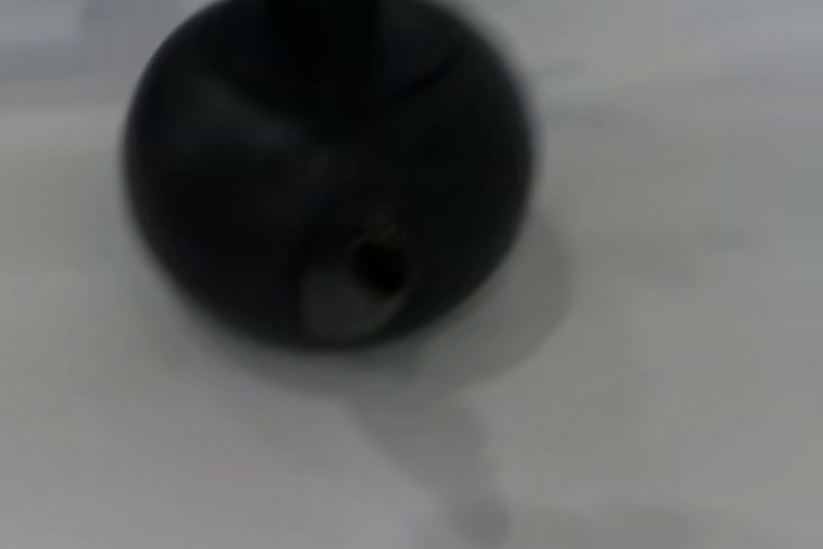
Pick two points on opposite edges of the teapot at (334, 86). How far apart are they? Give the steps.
Actual size ≈ 11.6 cm
Edges: (128, 196), (463, 18)
Apparent size = √((463 − 128)² + (196 − 18)²) = 379 px
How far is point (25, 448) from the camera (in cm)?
29.0
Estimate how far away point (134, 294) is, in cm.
33.8
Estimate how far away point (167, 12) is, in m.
0.493
